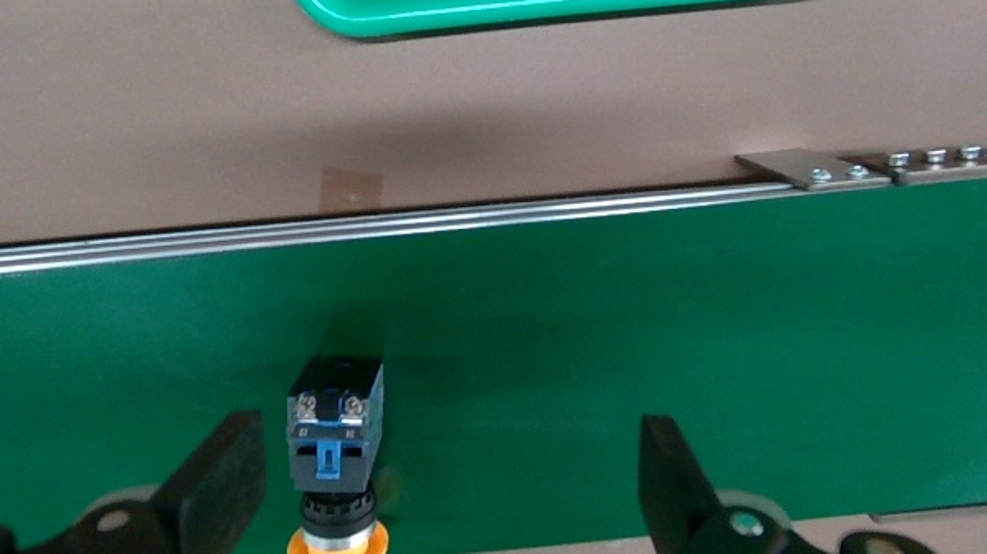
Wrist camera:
To aim the arm at the yellow-capped button at 335,468, jog it 4.6 cm left and 4.1 cm down.
In the gripper's forward direction, the gap from the tips to the yellow-capped button at 335,468 measures 5.6 cm.
